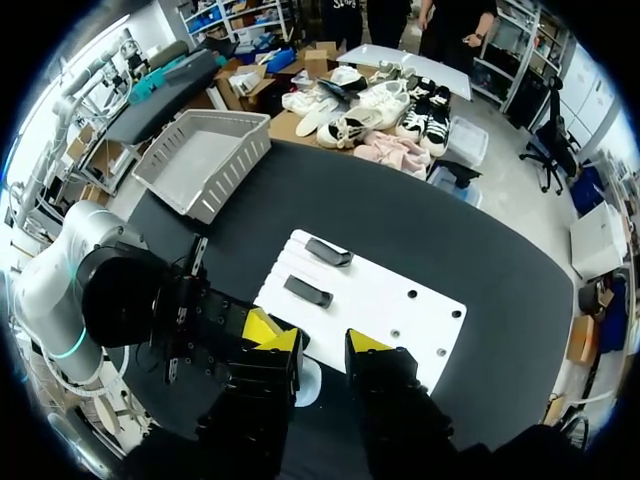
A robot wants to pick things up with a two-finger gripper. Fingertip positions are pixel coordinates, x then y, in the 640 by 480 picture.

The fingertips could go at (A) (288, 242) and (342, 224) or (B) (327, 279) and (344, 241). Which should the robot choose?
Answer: B

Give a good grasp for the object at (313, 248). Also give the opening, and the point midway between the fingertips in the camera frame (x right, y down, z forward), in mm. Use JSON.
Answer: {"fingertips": [[322, 269], [336, 244]], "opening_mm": 43, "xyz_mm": [7, 8, 301]}

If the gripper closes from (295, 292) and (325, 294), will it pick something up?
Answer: No

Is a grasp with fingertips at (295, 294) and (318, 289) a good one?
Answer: No

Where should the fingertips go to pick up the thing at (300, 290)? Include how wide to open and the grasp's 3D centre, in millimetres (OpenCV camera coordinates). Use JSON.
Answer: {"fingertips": [[303, 307], [317, 280]], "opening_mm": 42, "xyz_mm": [-19, 59, 288]}

